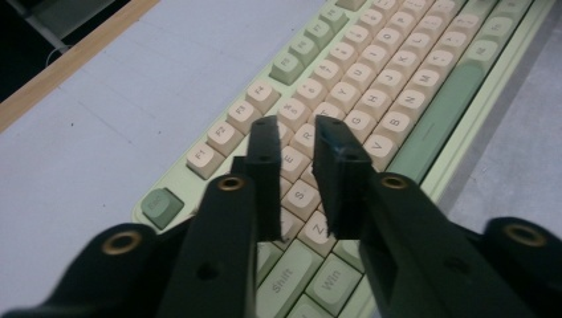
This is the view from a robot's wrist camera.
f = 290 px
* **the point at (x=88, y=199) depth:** 9 in
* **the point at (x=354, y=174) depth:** 3 in
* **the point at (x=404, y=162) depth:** 6 in
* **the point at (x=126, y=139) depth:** 10 in
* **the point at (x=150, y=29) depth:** 13 in
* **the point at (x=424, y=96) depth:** 7 in
